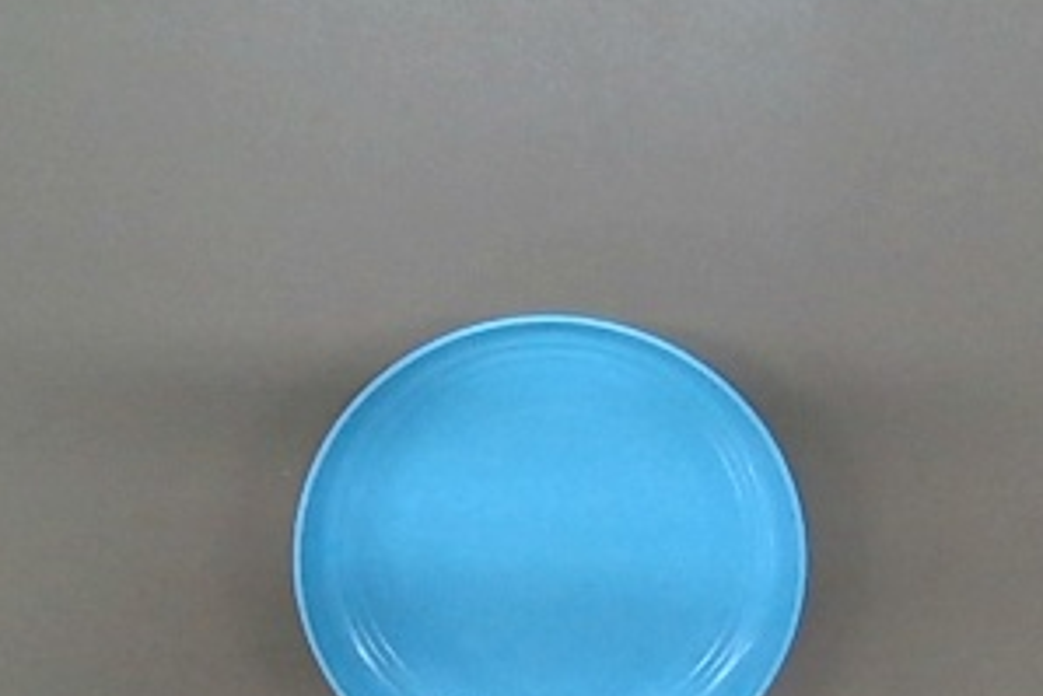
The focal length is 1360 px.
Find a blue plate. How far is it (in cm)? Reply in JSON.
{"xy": [551, 519], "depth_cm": 54.2}
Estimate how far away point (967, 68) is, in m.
0.506
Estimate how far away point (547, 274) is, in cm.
52.4
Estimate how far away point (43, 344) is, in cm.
53.0
